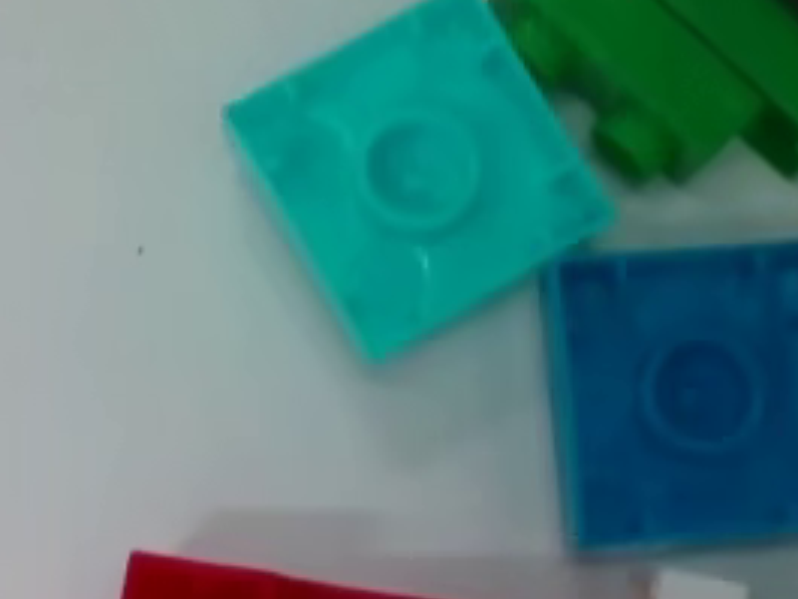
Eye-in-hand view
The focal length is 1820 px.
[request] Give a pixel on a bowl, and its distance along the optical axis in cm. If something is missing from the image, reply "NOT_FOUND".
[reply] NOT_FOUND
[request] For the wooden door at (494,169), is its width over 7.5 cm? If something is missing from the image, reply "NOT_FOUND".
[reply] NOT_FOUND
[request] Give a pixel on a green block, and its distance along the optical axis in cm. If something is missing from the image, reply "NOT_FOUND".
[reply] (676,40), 20.0 cm
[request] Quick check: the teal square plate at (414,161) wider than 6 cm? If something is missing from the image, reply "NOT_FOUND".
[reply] no
